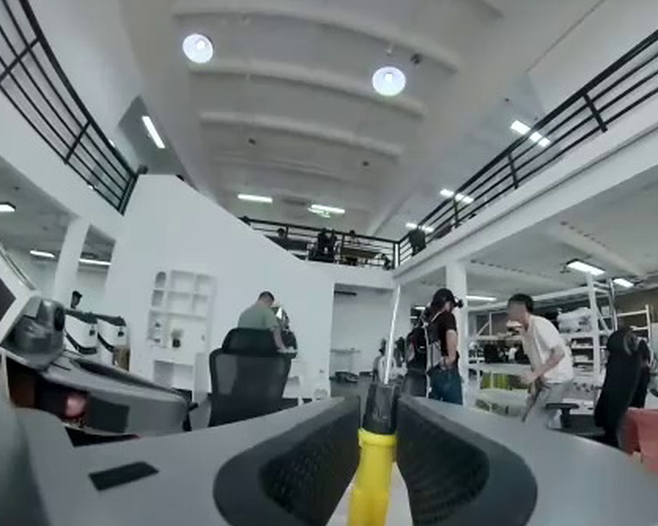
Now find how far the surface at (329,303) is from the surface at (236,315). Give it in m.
1.43
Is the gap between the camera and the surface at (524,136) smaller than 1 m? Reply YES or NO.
NO.
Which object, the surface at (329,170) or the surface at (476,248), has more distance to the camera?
surface at (329,170)
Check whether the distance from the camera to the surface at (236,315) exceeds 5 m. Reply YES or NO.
NO.
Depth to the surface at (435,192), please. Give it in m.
6.58
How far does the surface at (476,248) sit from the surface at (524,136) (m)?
1.60
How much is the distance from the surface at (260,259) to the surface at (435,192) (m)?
5.45
